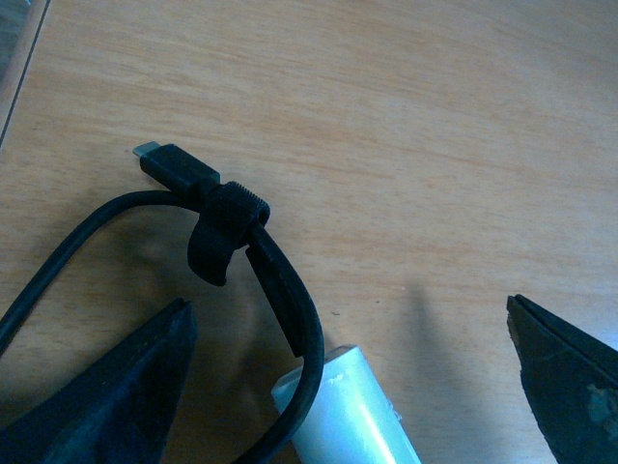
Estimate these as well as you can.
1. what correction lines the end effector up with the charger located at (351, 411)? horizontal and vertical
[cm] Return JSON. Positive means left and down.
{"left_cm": 0.0, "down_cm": 1.7}
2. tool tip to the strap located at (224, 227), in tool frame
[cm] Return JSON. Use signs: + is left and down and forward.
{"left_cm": 3.2, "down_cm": -1.9, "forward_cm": 0.9}
